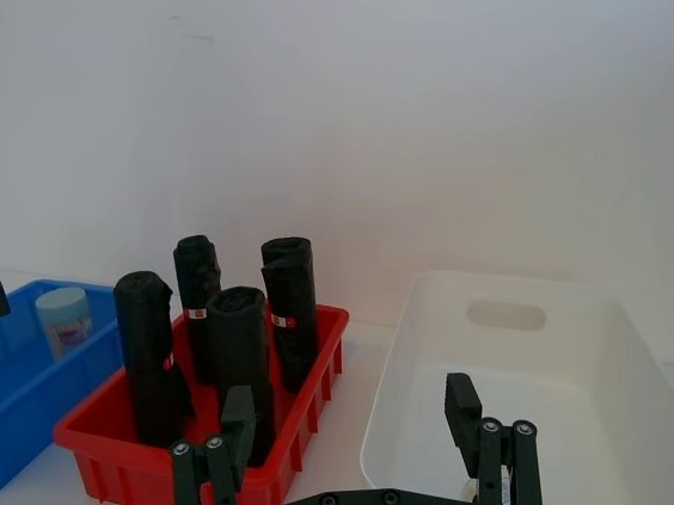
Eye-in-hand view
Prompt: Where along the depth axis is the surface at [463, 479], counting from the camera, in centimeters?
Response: ~38.7 cm

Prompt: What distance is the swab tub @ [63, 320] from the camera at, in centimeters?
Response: ~51.1 cm

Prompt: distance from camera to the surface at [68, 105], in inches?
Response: ~24.7 in

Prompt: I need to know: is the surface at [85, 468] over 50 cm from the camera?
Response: no

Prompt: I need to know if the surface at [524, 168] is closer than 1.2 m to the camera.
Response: yes

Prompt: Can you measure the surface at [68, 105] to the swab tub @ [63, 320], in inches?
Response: ~11.9 in

